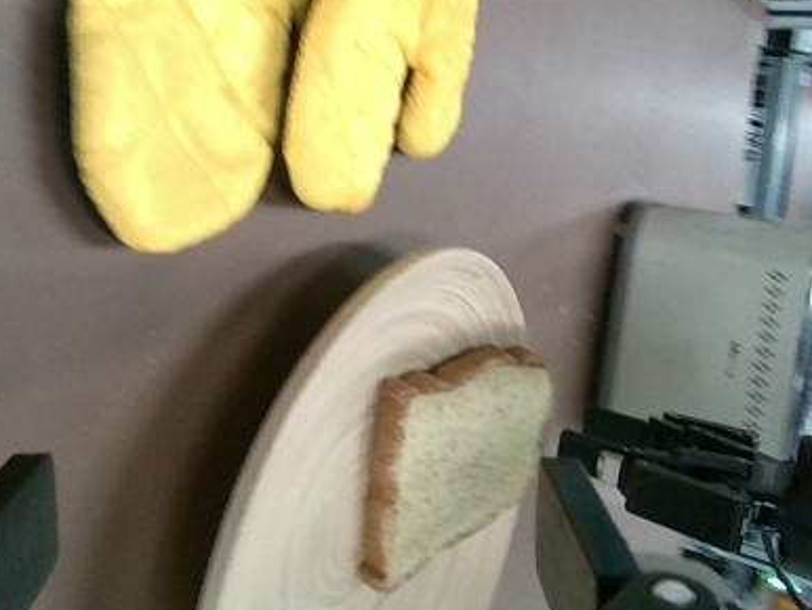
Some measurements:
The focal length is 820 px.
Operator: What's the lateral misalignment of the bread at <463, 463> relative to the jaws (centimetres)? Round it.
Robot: 7 cm right
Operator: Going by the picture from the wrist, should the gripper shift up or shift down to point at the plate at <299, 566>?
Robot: down
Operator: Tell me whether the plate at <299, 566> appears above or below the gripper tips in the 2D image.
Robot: below
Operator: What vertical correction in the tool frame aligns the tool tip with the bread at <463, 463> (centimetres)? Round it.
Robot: 11 cm down
